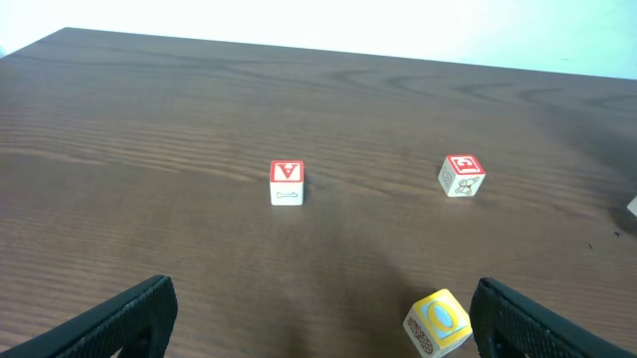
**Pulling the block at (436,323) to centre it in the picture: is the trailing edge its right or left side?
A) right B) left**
A

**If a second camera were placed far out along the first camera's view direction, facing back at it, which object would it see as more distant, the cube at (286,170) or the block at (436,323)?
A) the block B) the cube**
A

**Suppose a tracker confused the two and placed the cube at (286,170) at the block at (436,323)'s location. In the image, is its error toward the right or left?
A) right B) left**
A

